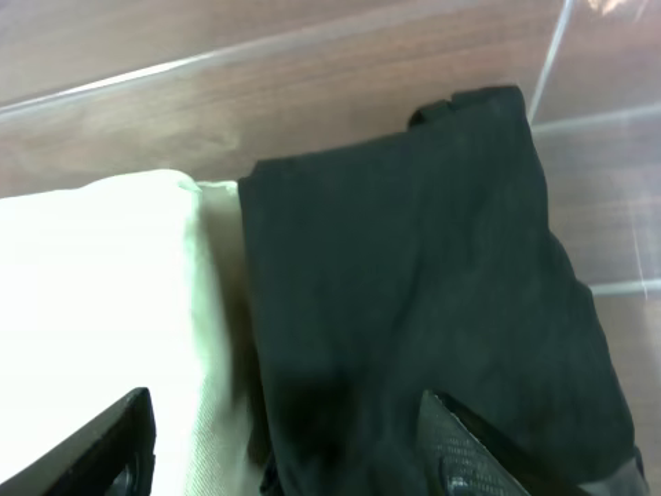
<question>Checking alignment with the cream cloth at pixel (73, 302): does the arm go left or right?</question>
<answer>Left, no doubt.</answer>
<question>Please tell me the depth of the cream cloth as seen from the camera. No need to be exact.</question>
<answer>I'd estimate 146 mm.</answer>
